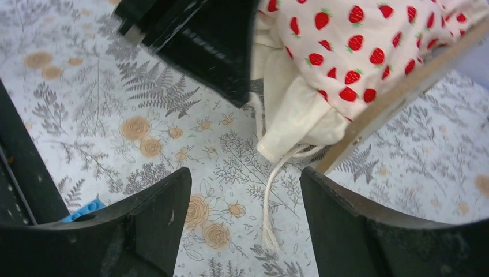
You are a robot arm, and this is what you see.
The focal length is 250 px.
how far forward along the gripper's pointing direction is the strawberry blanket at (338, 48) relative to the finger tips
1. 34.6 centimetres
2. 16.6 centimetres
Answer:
2
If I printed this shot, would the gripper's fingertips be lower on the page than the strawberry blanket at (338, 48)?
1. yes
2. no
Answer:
1
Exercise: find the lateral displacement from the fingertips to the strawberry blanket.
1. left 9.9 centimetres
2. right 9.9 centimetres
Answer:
2
